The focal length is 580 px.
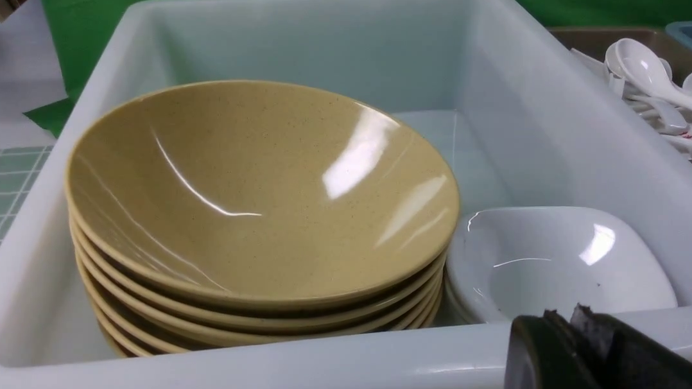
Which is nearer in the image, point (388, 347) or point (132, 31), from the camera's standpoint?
point (388, 347)

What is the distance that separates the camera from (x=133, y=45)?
551 mm

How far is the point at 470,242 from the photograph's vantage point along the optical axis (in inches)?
15.02

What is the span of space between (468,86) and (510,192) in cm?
17.3

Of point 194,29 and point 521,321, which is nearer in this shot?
point 521,321

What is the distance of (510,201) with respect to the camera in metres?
0.57

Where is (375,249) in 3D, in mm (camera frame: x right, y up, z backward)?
(19, -35, -370)

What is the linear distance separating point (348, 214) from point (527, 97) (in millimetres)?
244

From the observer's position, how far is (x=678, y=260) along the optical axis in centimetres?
34.7

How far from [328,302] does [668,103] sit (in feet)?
1.57

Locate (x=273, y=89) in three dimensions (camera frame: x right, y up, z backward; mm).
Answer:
(-52, 75, -419)

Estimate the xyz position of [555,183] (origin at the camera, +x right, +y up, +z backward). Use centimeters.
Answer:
(17.7, 0.9, -49.3)

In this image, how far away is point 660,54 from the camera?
0.72m

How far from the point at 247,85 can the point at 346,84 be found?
0.966 ft

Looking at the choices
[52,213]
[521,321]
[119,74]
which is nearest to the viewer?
[521,321]

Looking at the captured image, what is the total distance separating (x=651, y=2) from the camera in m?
0.74

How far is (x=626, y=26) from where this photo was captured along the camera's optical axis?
751 mm

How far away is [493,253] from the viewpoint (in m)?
0.38

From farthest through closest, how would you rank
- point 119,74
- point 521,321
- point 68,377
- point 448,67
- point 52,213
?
point 448,67 → point 119,74 → point 52,213 → point 68,377 → point 521,321

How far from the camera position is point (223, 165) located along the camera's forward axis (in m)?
0.41

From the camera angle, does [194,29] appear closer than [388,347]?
No

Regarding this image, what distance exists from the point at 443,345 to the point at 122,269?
15.4cm

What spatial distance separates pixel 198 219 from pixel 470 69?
0.41 m
